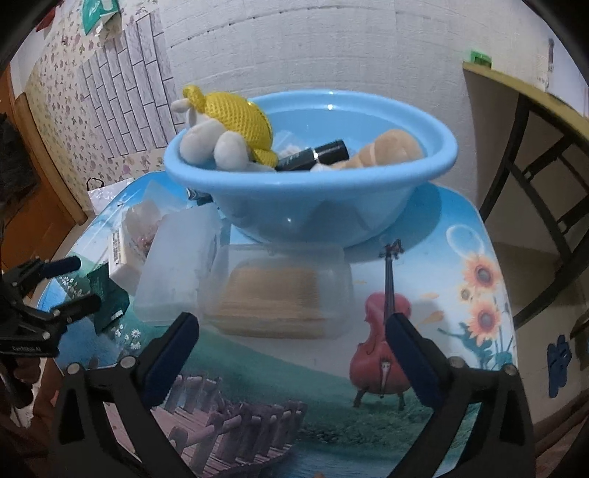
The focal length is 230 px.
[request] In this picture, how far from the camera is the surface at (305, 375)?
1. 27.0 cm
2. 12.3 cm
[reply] 2
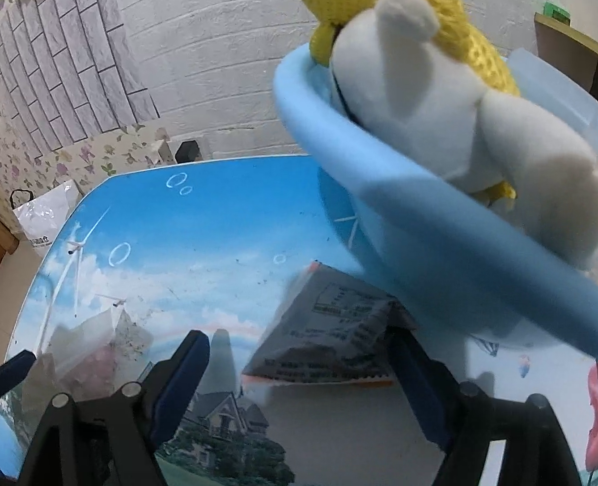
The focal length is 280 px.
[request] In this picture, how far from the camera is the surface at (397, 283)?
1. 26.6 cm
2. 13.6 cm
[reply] 2
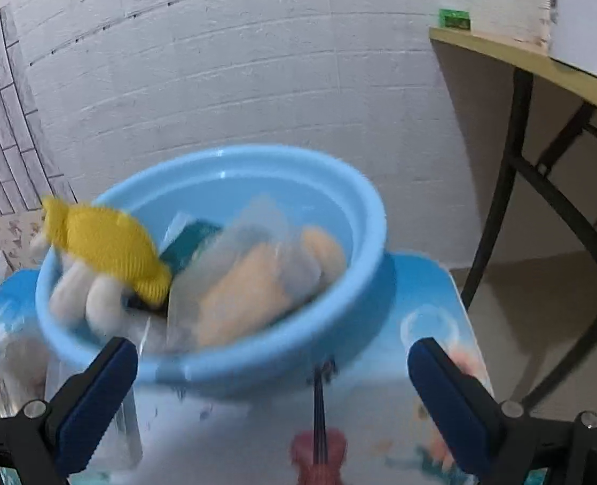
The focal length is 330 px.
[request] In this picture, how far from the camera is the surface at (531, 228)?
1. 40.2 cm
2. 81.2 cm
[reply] 2
